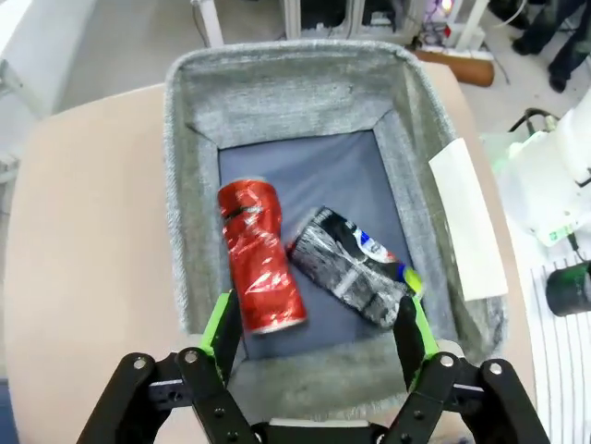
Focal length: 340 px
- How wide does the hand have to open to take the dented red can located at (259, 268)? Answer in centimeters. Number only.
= 4.5
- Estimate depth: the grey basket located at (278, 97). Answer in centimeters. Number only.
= 30.5
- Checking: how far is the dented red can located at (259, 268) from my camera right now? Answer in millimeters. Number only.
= 251
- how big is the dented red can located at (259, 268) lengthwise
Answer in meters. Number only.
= 0.121
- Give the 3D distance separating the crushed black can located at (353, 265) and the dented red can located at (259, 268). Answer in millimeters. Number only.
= 71
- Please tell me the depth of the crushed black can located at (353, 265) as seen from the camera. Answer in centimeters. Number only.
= 25.4
